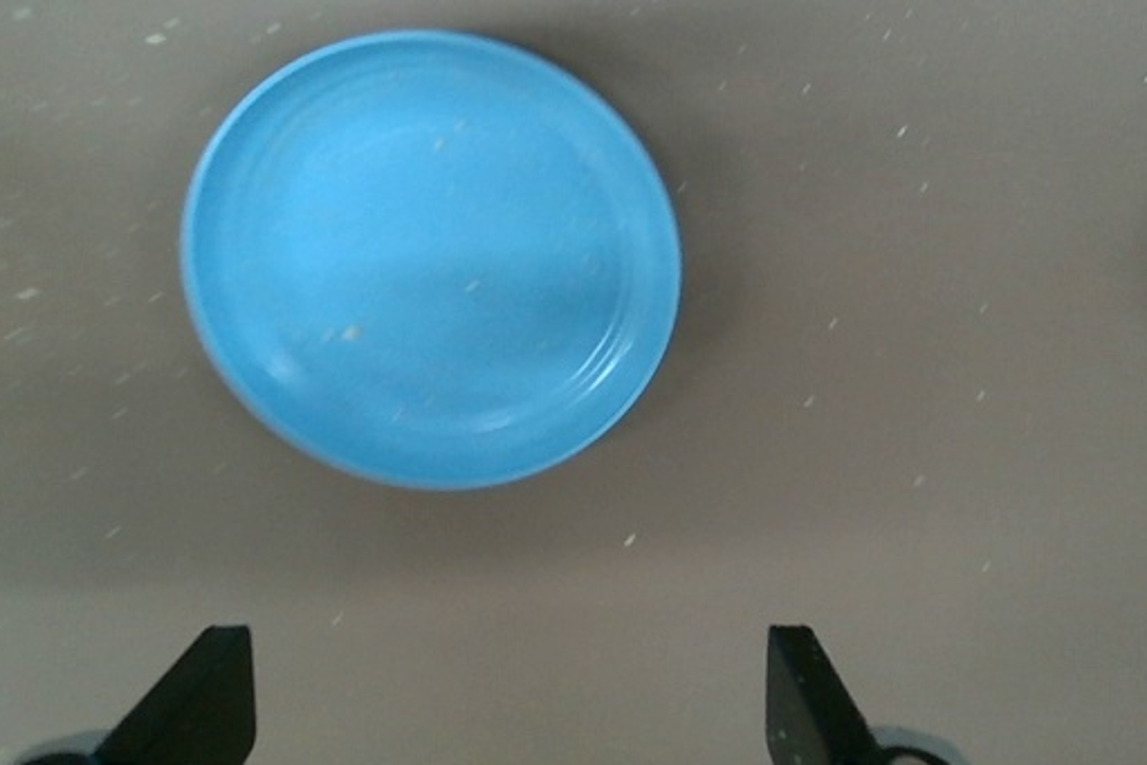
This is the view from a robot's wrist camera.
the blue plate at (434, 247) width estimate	19.9 centimeters.
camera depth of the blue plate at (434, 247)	36.6 centimeters.
